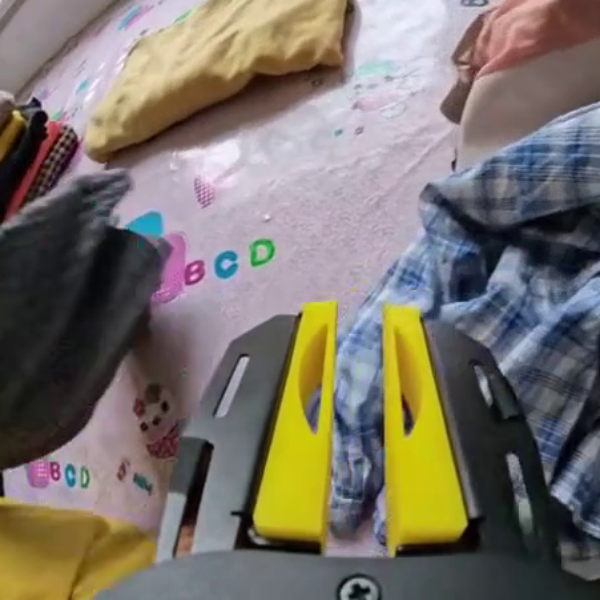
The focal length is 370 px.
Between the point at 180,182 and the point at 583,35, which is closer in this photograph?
the point at 583,35

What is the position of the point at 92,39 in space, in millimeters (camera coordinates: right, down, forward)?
(-1039, -1233, 1401)

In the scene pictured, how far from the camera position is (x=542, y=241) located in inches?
11.26

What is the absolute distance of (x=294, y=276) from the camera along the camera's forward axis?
1.609 feet

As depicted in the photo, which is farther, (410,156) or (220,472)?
(410,156)

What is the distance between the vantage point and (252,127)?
24.54 inches

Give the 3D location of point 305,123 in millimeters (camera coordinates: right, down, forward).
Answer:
(3, -287, 568)

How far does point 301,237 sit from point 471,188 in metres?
0.257

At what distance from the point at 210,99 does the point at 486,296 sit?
61.3 cm

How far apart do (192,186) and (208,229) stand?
0.377 ft

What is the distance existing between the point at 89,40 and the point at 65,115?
2.127ft

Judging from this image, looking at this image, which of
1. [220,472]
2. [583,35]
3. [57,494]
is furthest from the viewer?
[57,494]

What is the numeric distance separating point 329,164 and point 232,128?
24.5cm

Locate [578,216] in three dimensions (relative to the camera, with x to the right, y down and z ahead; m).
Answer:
(0.230, -0.072, 0.250)

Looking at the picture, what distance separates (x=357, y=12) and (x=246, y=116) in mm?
314

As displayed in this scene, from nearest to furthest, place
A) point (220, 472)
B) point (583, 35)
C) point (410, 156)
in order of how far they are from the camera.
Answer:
point (220, 472) → point (583, 35) → point (410, 156)

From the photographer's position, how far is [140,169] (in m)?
0.753

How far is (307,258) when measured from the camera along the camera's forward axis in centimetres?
48.9

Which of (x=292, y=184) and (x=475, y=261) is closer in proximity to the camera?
(x=475, y=261)

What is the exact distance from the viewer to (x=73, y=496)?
587 mm

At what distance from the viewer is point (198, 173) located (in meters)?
0.650

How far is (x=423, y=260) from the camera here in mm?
345

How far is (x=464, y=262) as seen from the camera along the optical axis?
317 millimetres
